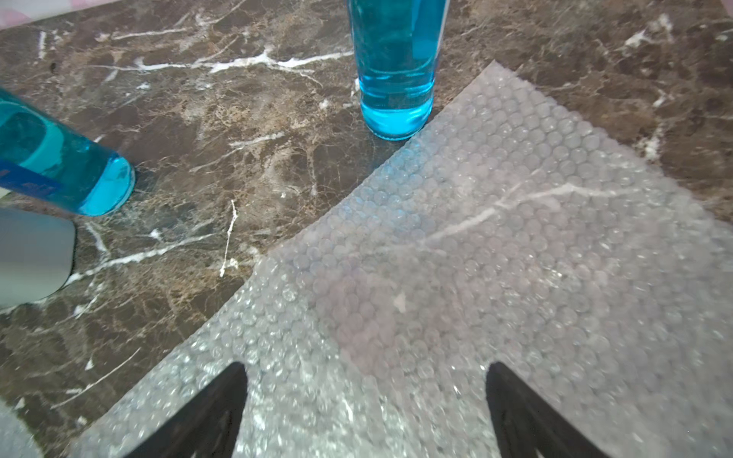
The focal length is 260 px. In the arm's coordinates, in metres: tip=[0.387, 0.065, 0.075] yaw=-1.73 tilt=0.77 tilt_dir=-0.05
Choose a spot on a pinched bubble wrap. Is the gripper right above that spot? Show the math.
Pinched bubble wrap: at (515, 247)
Spot straight below the gripper: (377, 351)
Gap right in the picture ≈ 0.093 m
Gap up in the picture ≈ 0.060 m
Picture right, in the arm's axes = (cos(yaw), sin(yaw)) = (cos(-1.73), sin(-1.73)) = (-0.159, -0.987)
Picture up, in the arm's axes = (-sin(yaw), cos(yaw)) = (0.987, -0.159)
Move = gap right · picture right + gap up · picture up = 0.093 · (-0.159, -0.987) + 0.060 · (0.987, -0.159) = (0.044, -0.101) m
Goal = tip + move = (0.387, 0.065) + (0.044, -0.101) = (0.431, -0.036) m
Distance to move = √(0.044² + (-0.101)²) = 0.110 m
Lined up (within 0.02 m)? 0.110 ≥ 0.02, so no
